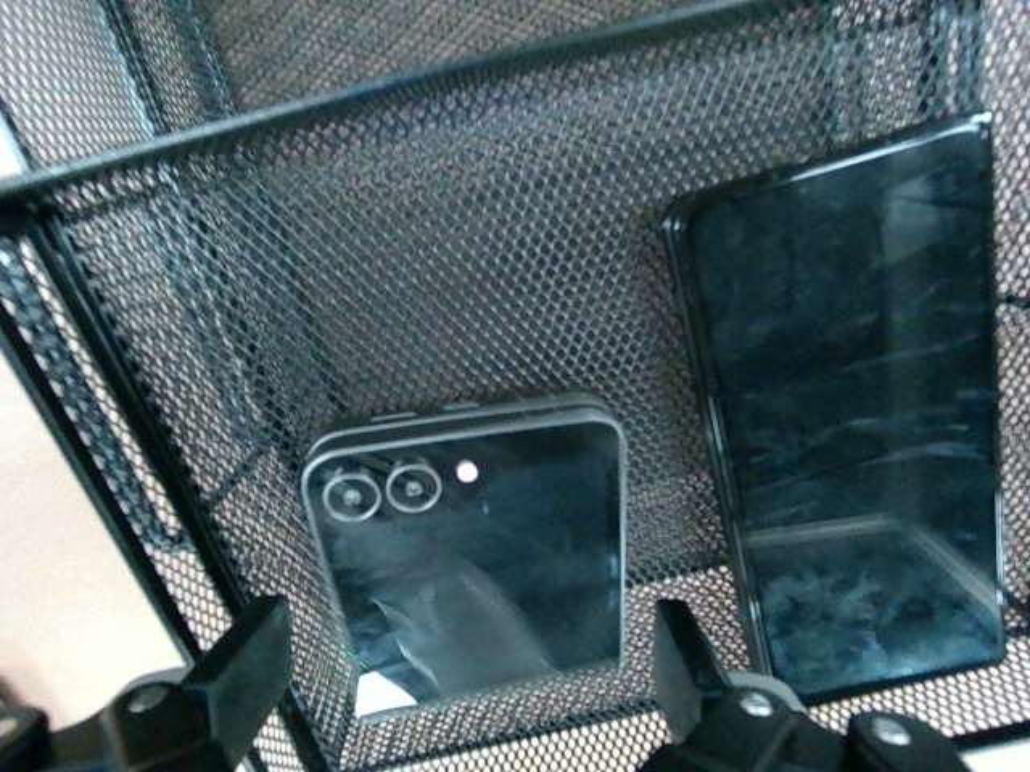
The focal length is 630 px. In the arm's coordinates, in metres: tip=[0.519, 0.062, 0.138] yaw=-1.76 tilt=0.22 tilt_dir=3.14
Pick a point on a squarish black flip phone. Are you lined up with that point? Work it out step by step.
Squarish black flip phone: at (467, 555)
Going straight down, the gripper lands at: (478, 605)
Error right in the image: about -0.002 m
Error up in the image: about 0.017 m
Image right, in the arm's axes = (cos(yaw), sin(yaw)) = (cos(-1.76), sin(-1.76)) = (-0.188, -0.982)
Image up, in the arm's axes = (-sin(yaw), cos(yaw)) = (0.982, -0.188)
Move = error right * image right + error up * image up = -0.002 * (-0.188, -0.982) + 0.017 * (0.982, -0.188) = (0.017, -0.001) m
New position = tip + move = (0.519, 0.062) + (0.017, -0.001) = (0.536, 0.061) m
Length of the move = sqrt(0.017^2 + (-0.001)^2) = 0.017 m
Lined up (within 0.02 m)? 0.017 < 0.02, so yes
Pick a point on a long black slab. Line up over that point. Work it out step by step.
Long black slab: at (853, 402)
Going straight down, the gripper lands at: (478, 605)
Error right in the image: about 0.094 m
Error up in the image: about 0.057 m
Image right, in the arm's axes = (cos(yaw), sin(yaw)) = (cos(-1.76), sin(-1.76)) = (-0.188, -0.982)
Image up, in the arm's axes = (-sin(yaw), cos(yaw)) = (0.982, -0.188)
Move = error right * image right + error up * image up = 0.094 * (-0.188, -0.982) + 0.057 * (0.982, -0.188) = (0.038, -0.103) m
New position = tip + move = (0.519, 0.062) + (0.038, -0.103) = (0.557, -0.041) m
Length of the move = sqrt(0.038^2 + (-0.103)^2) = 0.110 m
Lined up before the move (within 0.02 m)? 0.110 >= 0.02, so no
